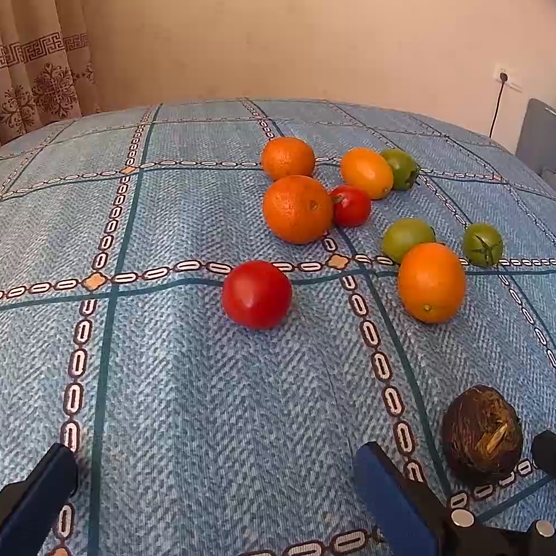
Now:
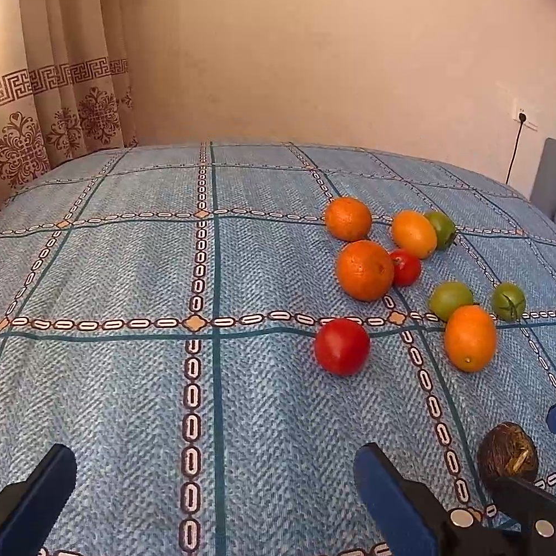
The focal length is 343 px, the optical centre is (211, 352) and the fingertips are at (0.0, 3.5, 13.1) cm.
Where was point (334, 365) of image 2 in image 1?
[246, 316]
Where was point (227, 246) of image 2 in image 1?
[146, 198]
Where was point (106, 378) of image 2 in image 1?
[0, 348]
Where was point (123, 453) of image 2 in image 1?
[4, 427]
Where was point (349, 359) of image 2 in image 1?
[264, 308]
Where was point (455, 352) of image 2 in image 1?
[411, 298]
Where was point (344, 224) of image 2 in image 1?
[281, 165]
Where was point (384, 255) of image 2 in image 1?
[321, 191]
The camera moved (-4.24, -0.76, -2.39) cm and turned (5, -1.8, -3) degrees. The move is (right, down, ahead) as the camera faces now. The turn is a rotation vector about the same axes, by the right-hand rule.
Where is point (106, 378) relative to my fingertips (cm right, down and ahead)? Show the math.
Same point in image 1: (0, 348)
Lens distortion: too large to triangulate
Depth ≈ 16.6 cm
Right of the camera ≈ -5.3 cm
Down from the camera ≈ 1.3 cm
From the fingertips = (right, down, depth) - fingertips = (-5.3, 1.3, 16.6) - (0.0, 3.5, 13.1) = (-5.3, -2.2, 3.5) cm
Between the fingers? no
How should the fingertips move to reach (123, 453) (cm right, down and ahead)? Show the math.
Same point in image 1: (4, 427)
Lens distortion: too large to triangulate
Depth ≈ 13.9 cm
Right of the camera ≈ -3.8 cm
Down from the camera ≈ 4.3 cm
From the fingertips = (right, down, depth) - fingertips = (-3.8, 4.3, 13.9) - (0.0, 3.5, 13.1) = (-3.8, 0.8, 0.8) cm
Between the fingers? maybe
